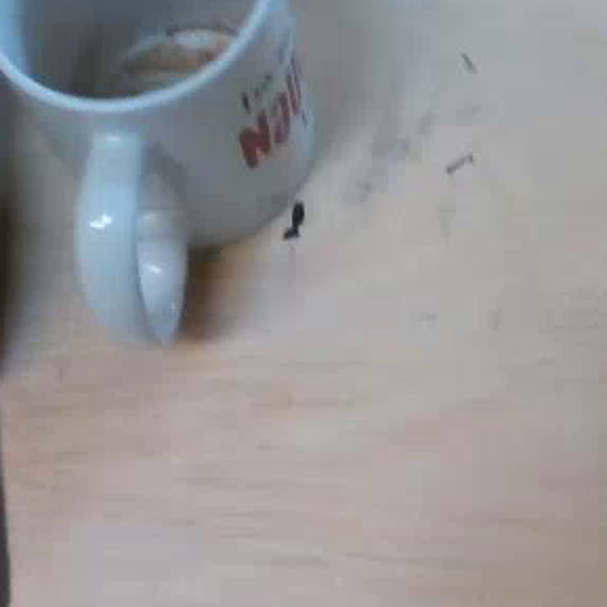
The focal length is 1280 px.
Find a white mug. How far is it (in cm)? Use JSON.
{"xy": [133, 1], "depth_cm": 40.1}
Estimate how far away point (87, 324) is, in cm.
40.7
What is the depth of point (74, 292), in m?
0.413
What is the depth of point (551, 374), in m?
0.382
